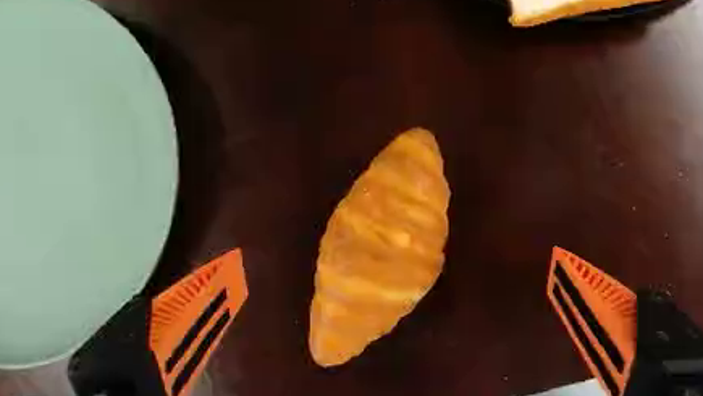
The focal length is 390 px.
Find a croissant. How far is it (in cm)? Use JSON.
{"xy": [380, 261], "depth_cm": 19.6}
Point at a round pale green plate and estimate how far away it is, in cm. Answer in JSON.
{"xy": [20, 160], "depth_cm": 26.4}
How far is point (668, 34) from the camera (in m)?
0.230
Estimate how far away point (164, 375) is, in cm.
12.0
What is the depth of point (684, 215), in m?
0.224
